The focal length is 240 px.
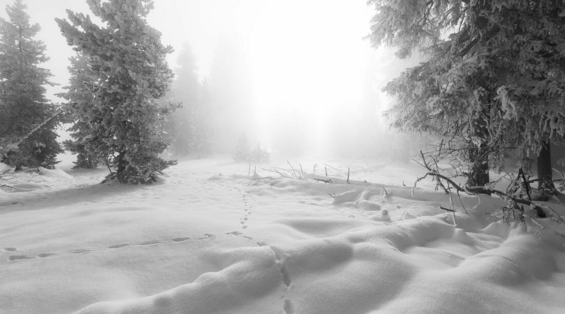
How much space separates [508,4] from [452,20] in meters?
1.20

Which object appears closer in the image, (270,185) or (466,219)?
(466,219)

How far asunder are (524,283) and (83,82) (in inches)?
416

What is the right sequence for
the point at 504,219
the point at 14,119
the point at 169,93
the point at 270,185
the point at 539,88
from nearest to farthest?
the point at 504,219 → the point at 539,88 → the point at 270,185 → the point at 14,119 → the point at 169,93

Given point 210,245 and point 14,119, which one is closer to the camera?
point 210,245

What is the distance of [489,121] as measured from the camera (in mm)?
5312

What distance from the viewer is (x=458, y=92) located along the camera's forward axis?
17.5 feet

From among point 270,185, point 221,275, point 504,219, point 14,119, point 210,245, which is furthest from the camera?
point 14,119

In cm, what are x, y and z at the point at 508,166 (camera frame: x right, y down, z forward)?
(1155, 50, 1206)

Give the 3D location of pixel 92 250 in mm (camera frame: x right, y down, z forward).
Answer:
(-2079, 1015, 2576)

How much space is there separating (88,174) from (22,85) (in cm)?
585

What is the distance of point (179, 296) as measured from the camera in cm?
175

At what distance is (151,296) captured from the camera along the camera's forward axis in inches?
68.4

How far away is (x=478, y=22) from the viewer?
557cm

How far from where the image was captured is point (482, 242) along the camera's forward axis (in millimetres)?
3170

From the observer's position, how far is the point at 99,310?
1572 mm

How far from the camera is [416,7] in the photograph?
5883 millimetres

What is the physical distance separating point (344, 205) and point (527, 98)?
4.24 metres

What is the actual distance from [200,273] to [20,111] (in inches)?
712

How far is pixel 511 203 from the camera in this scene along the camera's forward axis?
11.7ft

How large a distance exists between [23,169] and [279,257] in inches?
637

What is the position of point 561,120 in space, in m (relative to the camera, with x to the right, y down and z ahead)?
(5.33, -0.70, 4.52)

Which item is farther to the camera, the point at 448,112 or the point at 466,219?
the point at 448,112
